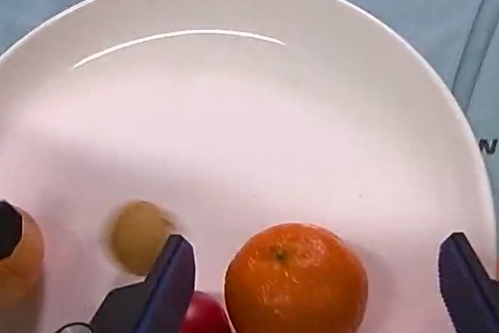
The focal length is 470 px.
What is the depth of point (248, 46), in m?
0.225
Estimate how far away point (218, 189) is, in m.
0.194
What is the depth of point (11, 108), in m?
0.205
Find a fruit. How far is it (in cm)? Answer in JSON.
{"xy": [293, 284], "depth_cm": 13.4}
